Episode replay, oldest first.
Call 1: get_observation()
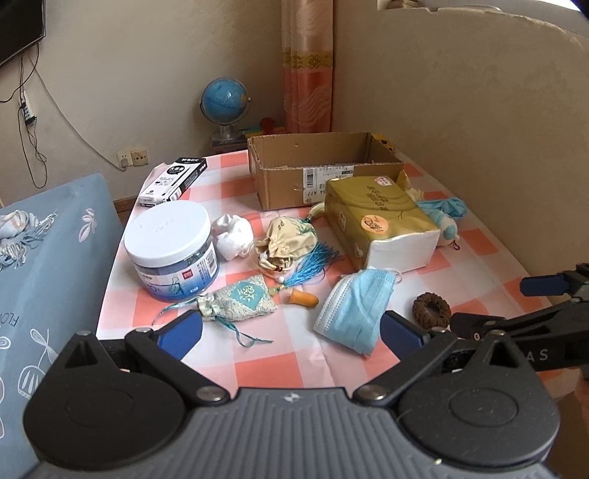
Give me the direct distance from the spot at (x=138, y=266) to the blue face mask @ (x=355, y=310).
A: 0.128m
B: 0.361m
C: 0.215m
C

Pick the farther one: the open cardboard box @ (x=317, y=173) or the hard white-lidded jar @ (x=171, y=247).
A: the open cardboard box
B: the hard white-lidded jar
A

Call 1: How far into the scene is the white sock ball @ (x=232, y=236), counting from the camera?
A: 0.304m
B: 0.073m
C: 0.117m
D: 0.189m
A

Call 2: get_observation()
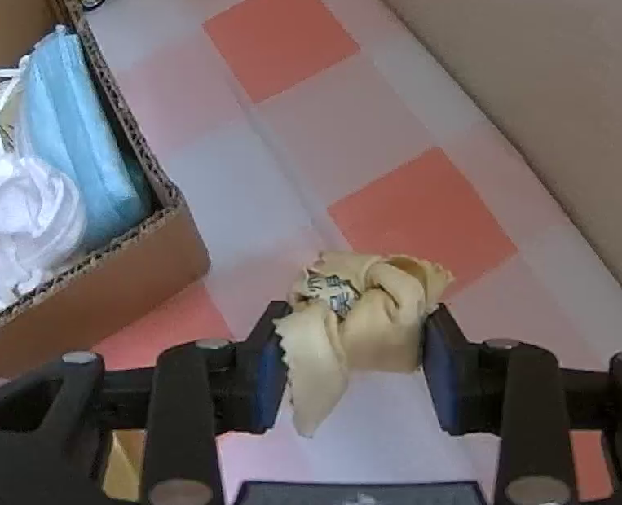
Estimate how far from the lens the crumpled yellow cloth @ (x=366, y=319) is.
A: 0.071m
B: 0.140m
B

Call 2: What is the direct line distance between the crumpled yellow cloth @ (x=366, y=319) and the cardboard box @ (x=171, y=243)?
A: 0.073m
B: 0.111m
A

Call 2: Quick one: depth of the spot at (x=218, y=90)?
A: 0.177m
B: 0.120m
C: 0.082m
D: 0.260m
D

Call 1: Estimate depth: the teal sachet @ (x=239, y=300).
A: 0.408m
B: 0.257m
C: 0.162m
B

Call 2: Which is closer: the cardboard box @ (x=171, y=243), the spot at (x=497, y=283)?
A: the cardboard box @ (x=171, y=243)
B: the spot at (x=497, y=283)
A

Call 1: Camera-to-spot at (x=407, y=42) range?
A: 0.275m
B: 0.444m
B

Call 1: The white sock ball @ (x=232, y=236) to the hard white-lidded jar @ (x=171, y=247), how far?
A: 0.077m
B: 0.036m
A

